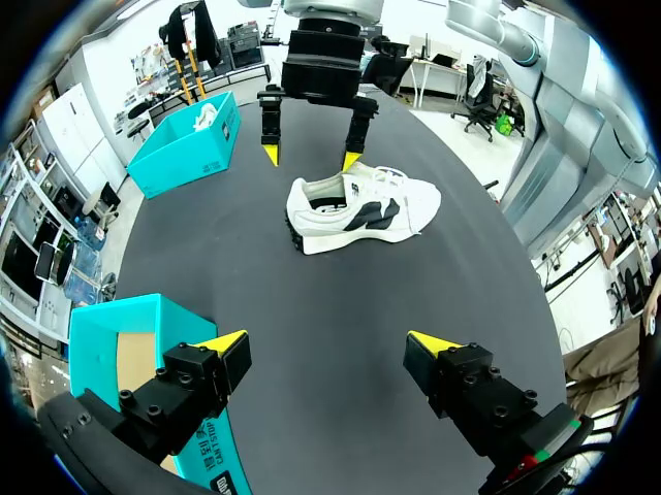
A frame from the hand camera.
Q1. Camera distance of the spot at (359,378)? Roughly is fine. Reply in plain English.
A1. It's 265 millimeters away.

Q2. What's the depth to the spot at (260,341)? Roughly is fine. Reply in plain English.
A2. About 296 millimeters from the camera.

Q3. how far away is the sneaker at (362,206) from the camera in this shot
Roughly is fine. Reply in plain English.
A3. That's 317 millimeters.

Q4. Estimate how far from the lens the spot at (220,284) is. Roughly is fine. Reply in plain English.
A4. 345 millimeters.

